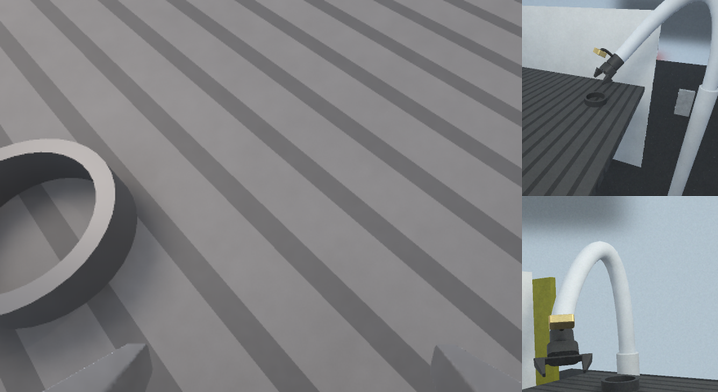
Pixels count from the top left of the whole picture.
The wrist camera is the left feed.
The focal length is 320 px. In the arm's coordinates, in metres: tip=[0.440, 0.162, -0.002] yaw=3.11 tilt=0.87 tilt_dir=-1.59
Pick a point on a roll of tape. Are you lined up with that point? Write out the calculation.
Roll of tape: pixel (85, 259)
Spot straight below the gripper: (292, 363)
Error right in the picture ≈ -0.090 m
Error up in the picture ≈ 0.040 m
Picture right, in the arm's axes = (cos(yaw), sin(yaw)) = (cos(3.11), sin(3.11)) = (-1.000, 0.032)
Picture up, in the arm's axes = (-sin(yaw), cos(yaw)) = (-0.032, -1.000)
Move = error right × picture right + error up × picture up = -0.090 × (-1.000, 0.032) + 0.040 × (-0.032, -1.000) = (0.089, -0.043) m
New position = tip + move = (0.440, 0.162) + (0.089, -0.043) = (0.529, 0.119) m
Distance to move = √(0.089² + (-0.043)²) = 0.099 m
Lined up (within 0.02 m)? 0.099 ≥ 0.02, so no
